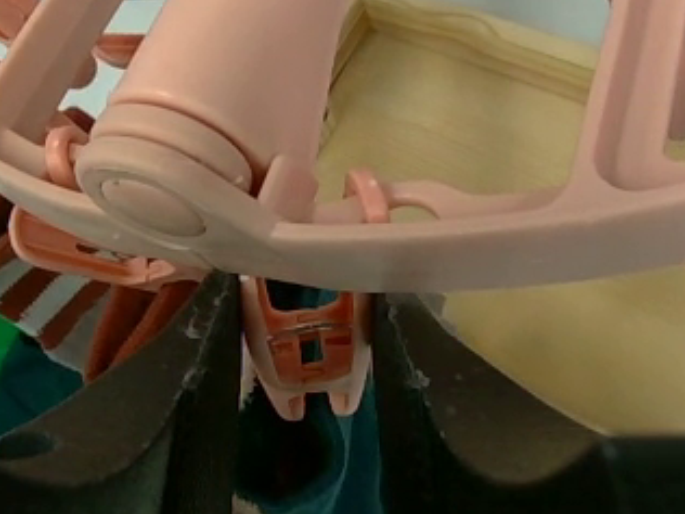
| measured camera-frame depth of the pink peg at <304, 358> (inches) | 6 |
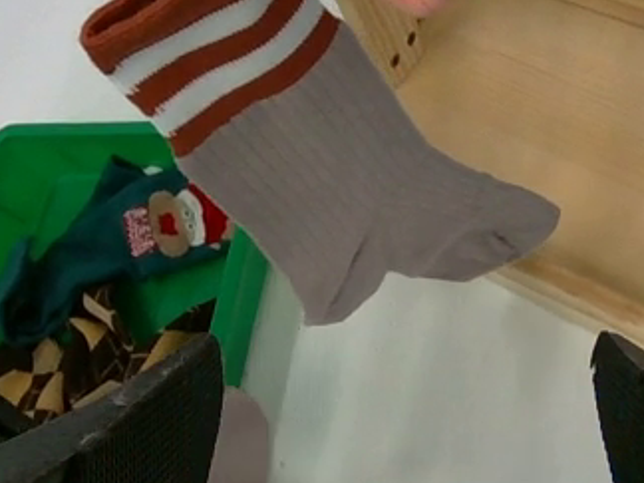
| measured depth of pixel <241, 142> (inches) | 11 |
